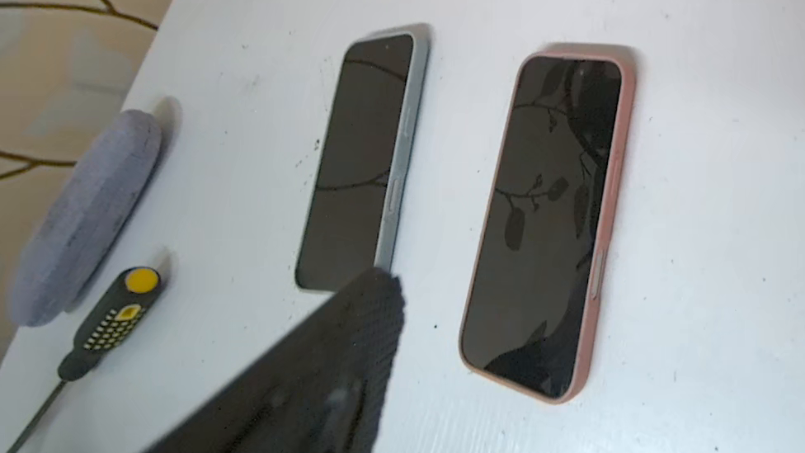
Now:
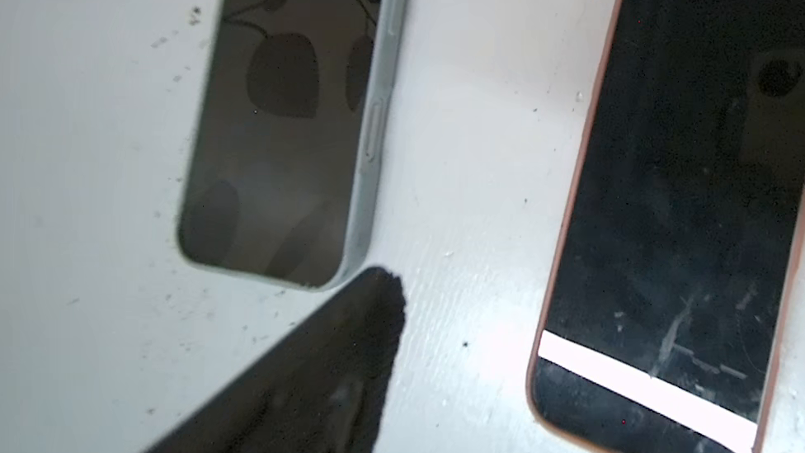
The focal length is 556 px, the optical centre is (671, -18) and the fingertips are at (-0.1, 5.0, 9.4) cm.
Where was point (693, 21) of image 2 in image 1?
[549, 100]
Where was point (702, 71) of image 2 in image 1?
[554, 129]
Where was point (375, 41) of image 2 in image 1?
[396, 140]
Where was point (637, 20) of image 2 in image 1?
[523, 104]
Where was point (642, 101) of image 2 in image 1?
[523, 152]
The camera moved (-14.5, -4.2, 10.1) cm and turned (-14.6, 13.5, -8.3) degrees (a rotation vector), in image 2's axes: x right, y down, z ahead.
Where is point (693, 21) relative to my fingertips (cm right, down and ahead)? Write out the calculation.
In image 1: (549, 100)
Lens distortion: small
Corrected for the turn = (549, 100) rotated by (14.6, -13.5, 8.3) degrees = (398, -70)
Disparity in x = 398 − 693 = -295 px
Pixels from centre = 398 − 671 = -273 px
Depth = (focal length × move right − pixels from centre × move ahead) / disparity = (556 × (-14.5) − (-273) × 10.1) / (-295) = (-8062 − (-2757.3)) / (-295) = -5304.7 / (-295) = 18.0 cm
Right of the camera = (x − centre x) × depth / focal length = (693 − 671) × 18.0 / 556 = 0.7 cm
Down from the camera = (y − centre y) × depth / focal length = (21 − (-18)) × 18.0 / 556 = 1.3 cm
Offset = (right, down, depth) − fingertips = (0.7, 1.3, 18.0) − (-0.1, 5.0, 9.4) = (0.8, -3.7, 8.6) cm
Between the fingers? no
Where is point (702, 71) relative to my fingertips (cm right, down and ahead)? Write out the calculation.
In image 1: (554, 129)
Lens distortion: small
Corrected for the turn = (554, 129) rotated by (14.6, -13.5, 8.3) degrees = (402, -39)
Disparity in x = 402 − 702 = -300 px
Pixels from centre = 402 − 671 = -269 px
Depth = (focal length × move right − pixels from centre × move ahead) / disparity = (556 × (-14.5) − (-269) × 10.1) / (-300) = (-8062 − (-2716.9)) / (-300) = -5345.1 / (-300) = 17.8 cm
Right of the camera = (x − centre x) × depth / focal length = (702 − 671) × 17.8 / 556 = 1.0 cm
Down from the camera = (y − centre y) × depth / focal length = (71 − (-18)) × 17.8 / 556 = 2.8 cm
Offset = (right, down, depth) − fingertips = (1.0, 2.8, 17.8) − (-0.1, 5.0, 9.4) = (1.1, -2.2, 8.4) cm
Between the fingers? no
